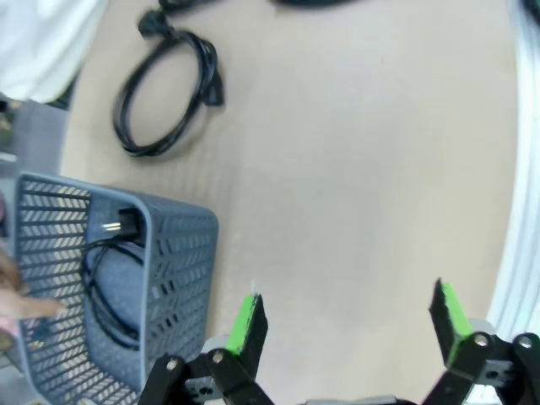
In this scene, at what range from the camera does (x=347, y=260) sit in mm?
288

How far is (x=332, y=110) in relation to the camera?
0.954 ft

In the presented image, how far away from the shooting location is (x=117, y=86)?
36.5cm

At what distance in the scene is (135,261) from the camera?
341mm

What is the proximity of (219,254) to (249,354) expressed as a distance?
0.22 m

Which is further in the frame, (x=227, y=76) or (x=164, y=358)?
(x=227, y=76)

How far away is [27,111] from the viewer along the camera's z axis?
174.0 centimetres

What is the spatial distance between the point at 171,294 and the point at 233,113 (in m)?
0.20

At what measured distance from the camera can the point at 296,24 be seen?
0.30m

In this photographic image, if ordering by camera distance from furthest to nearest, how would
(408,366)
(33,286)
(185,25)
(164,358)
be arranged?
(185,25), (33,286), (408,366), (164,358)

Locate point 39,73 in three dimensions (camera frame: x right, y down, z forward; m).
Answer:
(-0.363, -0.209, 0.347)

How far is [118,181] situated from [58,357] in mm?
273

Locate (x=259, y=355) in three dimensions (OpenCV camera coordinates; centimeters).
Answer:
(-0.5, 6.1, 11.6)

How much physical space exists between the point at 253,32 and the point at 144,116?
0.17 meters

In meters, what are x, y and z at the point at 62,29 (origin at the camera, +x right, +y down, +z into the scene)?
(-0.324, -0.276, 0.338)

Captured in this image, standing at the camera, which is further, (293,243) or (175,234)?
(293,243)

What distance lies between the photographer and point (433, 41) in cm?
26.1

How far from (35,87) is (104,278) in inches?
12.89

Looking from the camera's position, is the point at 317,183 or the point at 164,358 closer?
the point at 164,358

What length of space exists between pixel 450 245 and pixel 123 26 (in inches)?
20.31

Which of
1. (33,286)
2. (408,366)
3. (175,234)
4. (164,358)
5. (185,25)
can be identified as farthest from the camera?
(185,25)

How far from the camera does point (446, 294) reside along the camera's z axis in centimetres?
11.2

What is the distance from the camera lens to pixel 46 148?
1.63 metres
